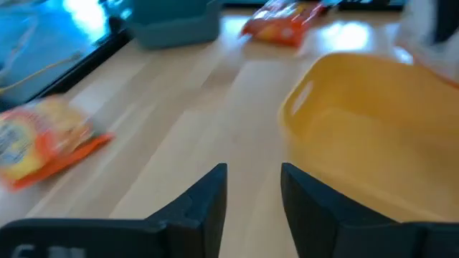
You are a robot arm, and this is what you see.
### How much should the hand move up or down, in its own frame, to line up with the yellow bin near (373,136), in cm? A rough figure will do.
4 centimetres down.

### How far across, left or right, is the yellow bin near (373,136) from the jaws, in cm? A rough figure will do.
15 centimetres to the right.

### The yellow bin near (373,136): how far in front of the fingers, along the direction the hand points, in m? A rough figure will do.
0.15 metres.

